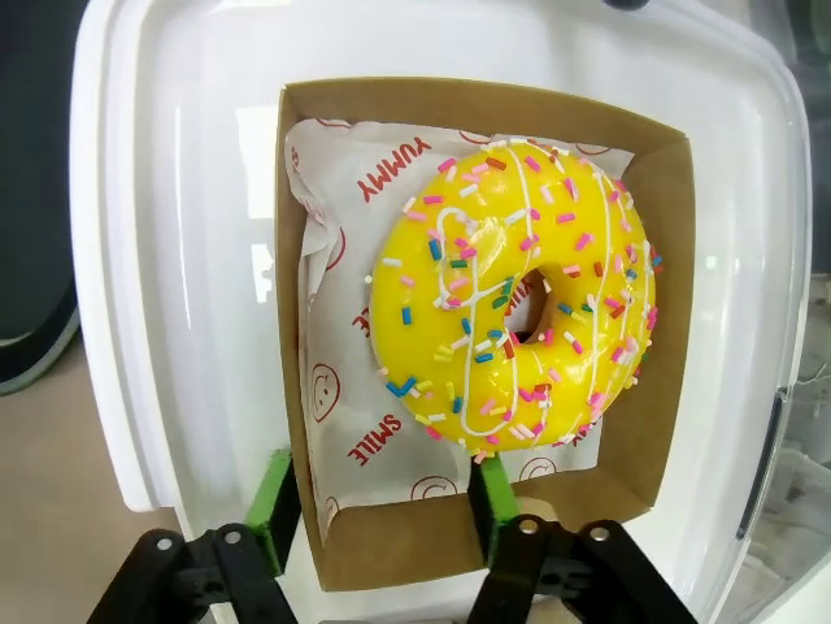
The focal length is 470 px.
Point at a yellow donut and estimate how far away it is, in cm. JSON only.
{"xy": [509, 211], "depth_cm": 11.3}
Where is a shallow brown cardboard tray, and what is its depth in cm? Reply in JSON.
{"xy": [403, 542], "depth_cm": 13.8}
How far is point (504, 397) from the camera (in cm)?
12.4
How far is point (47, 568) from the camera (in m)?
0.16
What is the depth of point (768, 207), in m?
0.17
